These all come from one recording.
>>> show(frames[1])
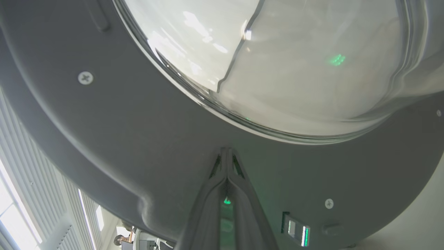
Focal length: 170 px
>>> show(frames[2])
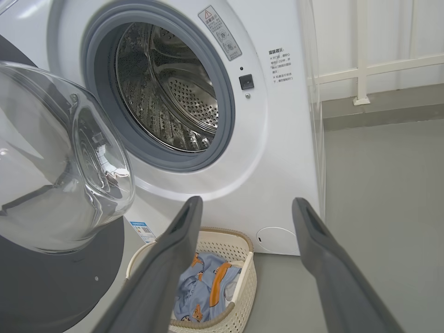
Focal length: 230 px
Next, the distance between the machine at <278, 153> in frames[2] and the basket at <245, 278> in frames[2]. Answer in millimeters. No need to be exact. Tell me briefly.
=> Best guess: 235 millimeters.
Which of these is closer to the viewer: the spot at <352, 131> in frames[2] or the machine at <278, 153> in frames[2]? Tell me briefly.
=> the machine at <278, 153> in frames[2]
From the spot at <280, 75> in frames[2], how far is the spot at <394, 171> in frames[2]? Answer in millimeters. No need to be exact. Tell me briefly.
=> 633 millimeters or so.
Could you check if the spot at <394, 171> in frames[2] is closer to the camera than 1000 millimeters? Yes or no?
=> yes
